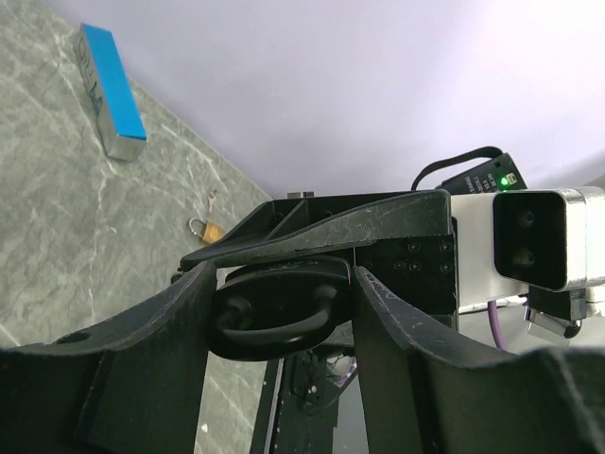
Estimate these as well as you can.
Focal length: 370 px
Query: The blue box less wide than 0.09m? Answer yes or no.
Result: Yes
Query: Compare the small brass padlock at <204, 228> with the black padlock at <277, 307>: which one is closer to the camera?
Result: black padlock
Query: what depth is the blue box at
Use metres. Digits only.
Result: 0.482
